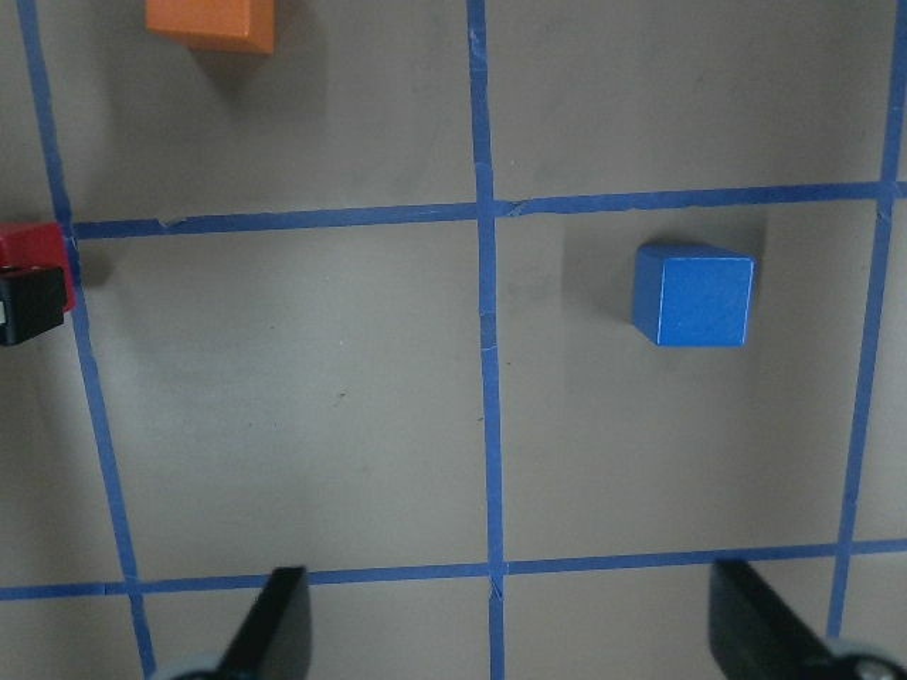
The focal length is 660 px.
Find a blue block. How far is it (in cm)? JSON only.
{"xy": [695, 289], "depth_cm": 34.8}
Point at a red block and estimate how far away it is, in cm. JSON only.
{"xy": [26, 244], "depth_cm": 34.5}
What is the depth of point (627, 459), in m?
0.427
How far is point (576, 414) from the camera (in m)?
0.418
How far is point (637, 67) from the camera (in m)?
0.366
